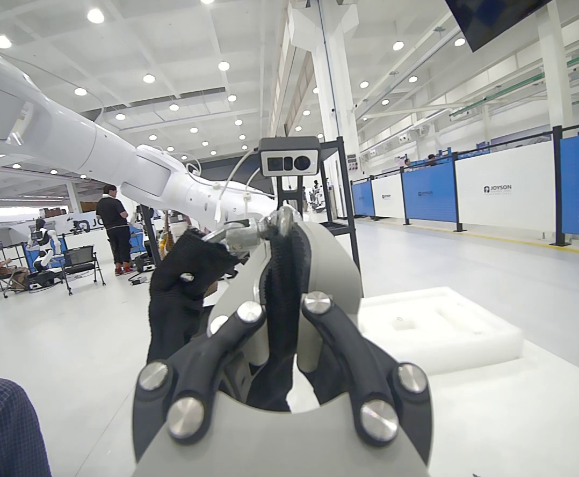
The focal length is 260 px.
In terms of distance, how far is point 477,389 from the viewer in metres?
0.328

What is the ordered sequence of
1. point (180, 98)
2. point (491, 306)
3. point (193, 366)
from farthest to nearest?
point (180, 98) → point (491, 306) → point (193, 366)

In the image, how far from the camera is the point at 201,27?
12.398 feet

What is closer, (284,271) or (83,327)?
(284,271)

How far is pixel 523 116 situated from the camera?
382.2 centimetres

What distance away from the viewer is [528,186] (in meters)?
2.650

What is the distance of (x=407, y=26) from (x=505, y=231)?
3.477 m

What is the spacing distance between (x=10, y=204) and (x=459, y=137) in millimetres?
9454

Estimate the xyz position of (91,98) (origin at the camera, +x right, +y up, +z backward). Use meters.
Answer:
(-3.760, 2.633, -4.757)

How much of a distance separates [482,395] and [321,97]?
13.339ft

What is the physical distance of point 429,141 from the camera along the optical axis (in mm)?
5422

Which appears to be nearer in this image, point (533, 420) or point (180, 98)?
point (533, 420)

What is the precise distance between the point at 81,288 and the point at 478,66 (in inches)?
286.25

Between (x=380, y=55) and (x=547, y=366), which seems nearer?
(x=547, y=366)

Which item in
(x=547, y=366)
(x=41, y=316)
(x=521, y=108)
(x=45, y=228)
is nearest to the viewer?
(x=547, y=366)

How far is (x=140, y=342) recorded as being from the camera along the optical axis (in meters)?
1.934

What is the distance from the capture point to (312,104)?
563.7cm

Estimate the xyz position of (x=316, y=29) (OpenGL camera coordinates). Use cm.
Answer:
(34.8, 288.2, -352.0)

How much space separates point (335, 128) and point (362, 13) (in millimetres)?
1748

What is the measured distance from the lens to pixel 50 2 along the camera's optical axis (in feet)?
9.397

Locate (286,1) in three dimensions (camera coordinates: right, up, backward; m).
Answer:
(-0.058, 3.319, -3.539)

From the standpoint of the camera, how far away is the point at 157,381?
0.067 meters

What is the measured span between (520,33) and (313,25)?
2.873m
